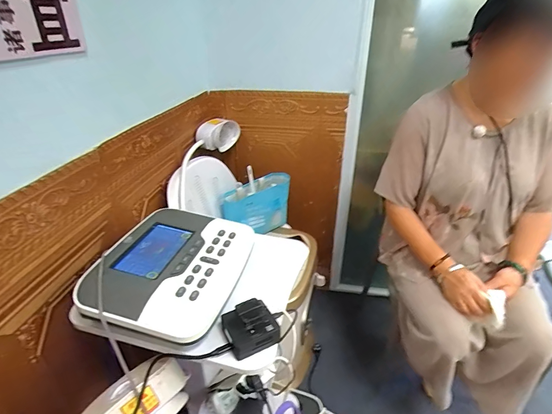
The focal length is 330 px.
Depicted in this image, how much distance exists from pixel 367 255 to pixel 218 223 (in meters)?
0.97

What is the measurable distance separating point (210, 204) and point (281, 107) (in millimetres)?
465

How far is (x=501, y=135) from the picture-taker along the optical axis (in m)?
0.81

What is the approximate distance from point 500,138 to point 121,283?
0.90m

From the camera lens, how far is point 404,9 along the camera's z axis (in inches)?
42.90

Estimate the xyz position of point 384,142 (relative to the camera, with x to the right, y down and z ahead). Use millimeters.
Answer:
(429, -254, 1309)

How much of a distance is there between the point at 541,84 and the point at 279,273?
72.6 centimetres

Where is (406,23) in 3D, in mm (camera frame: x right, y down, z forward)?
(441, -620, 1117)

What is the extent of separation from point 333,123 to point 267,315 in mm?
889

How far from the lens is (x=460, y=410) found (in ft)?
3.54

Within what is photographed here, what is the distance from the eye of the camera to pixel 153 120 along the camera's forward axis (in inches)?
36.69

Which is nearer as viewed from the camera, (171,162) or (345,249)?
(171,162)

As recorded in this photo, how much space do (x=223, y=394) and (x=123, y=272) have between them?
38.3 centimetres

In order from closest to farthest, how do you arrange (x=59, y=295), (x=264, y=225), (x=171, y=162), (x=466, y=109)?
1. (x=59, y=295)
2. (x=466, y=109)
3. (x=171, y=162)
4. (x=264, y=225)

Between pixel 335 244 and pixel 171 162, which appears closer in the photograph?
pixel 171 162

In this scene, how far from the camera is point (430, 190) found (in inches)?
34.32

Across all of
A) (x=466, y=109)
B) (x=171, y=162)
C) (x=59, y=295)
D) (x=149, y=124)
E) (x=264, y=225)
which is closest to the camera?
(x=59, y=295)

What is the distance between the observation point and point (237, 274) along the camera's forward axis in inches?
24.19

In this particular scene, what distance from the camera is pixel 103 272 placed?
572 millimetres

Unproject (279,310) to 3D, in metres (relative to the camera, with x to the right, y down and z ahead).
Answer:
(0.005, 0.184, 0.585)

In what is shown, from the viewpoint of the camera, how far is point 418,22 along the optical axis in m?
1.12

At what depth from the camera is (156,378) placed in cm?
56.3
